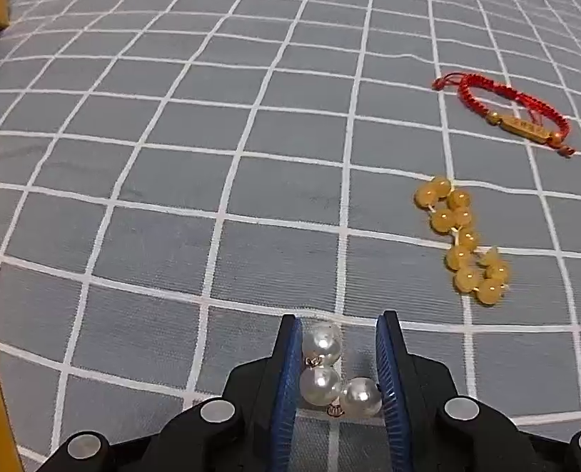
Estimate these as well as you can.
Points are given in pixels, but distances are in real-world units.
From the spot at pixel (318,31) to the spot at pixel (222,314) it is 8.3 inches.
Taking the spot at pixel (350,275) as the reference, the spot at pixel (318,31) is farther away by 4.3 inches.
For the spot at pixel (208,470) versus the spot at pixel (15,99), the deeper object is the spot at pixel (15,99).
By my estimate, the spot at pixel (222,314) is 6.2 inches from the camera.
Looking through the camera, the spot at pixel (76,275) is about 6.4 inches away.
